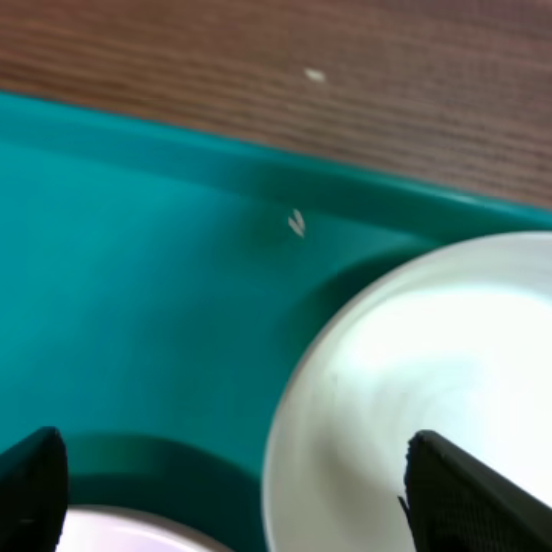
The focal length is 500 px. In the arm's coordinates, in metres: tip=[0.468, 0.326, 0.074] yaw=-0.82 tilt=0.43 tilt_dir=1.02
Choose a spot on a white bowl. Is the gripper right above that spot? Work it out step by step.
White bowl: at (534, 344)
Spot straight below the gripper: (260, 376)
Gap right in the picture ~ 0.083 m
Gap up in the picture ~ 0.014 m
Picture right, in the arm's axes = (cos(yaw), sin(yaw)) = (cos(-0.82), sin(-0.82)) = (0.682, -0.731)
Picture up, in the arm's axes = (-sin(yaw), cos(yaw)) = (0.731, 0.682)
Move = gap right * picture right + gap up * picture up = 0.083 * (0.682, -0.731) + 0.014 * (0.731, 0.682) = (0.067, -0.051) m
Target = tip + move = (0.468, 0.326) + (0.067, -0.051) = (0.535, 0.275) m
Length of the move = sqrt(0.067**2 + (-0.051)**2) = 0.084 m
Lined up (within 0.02 m)? 0.084 >= 0.02, so no
